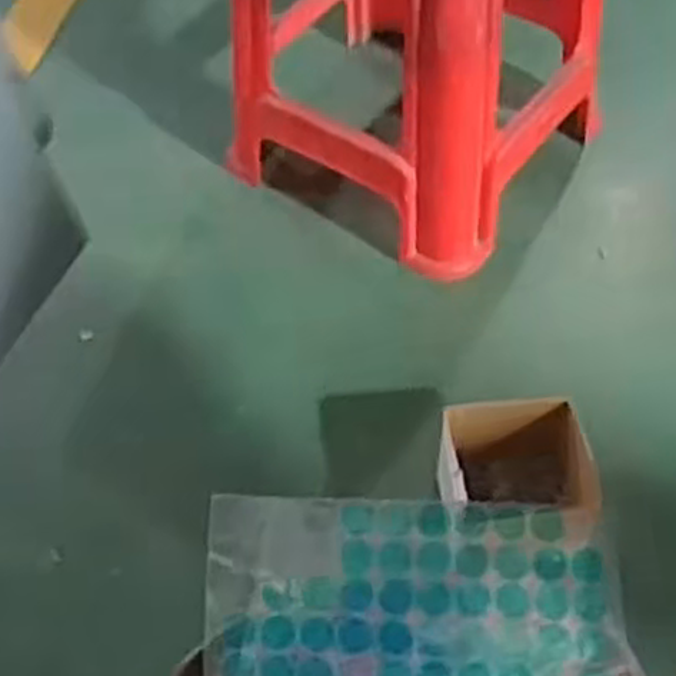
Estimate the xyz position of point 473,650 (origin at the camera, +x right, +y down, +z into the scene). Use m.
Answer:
(0.045, 0.103, 0.343)

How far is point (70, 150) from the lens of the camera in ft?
4.333

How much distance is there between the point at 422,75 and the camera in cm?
109.2

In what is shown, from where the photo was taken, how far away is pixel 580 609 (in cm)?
34.6

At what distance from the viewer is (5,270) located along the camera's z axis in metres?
0.420

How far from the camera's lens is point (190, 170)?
1.337m

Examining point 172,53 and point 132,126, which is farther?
point 172,53

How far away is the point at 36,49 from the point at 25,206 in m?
1.206

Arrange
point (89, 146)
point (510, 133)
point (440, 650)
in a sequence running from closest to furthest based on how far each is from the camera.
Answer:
point (440, 650), point (510, 133), point (89, 146)

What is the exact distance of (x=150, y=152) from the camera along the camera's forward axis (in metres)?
1.336

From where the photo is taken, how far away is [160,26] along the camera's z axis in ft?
5.046

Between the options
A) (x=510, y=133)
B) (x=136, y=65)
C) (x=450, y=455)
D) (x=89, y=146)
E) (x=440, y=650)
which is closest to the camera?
(x=440, y=650)

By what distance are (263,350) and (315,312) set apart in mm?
83

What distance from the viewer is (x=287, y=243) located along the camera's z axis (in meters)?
1.313

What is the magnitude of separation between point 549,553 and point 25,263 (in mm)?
242

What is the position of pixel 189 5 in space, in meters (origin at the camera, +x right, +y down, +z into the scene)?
(-0.230, -0.514, 1.566)

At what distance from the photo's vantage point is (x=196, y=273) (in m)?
1.332

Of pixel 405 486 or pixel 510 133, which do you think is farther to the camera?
pixel 510 133

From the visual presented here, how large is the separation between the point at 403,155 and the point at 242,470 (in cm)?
42.1

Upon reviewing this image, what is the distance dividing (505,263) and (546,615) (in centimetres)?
97.6

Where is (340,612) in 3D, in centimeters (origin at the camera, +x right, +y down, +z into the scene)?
(0.1, 9.2, 34.5)

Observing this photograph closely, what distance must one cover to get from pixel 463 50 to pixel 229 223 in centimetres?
40.4

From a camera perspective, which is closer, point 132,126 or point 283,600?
point 283,600
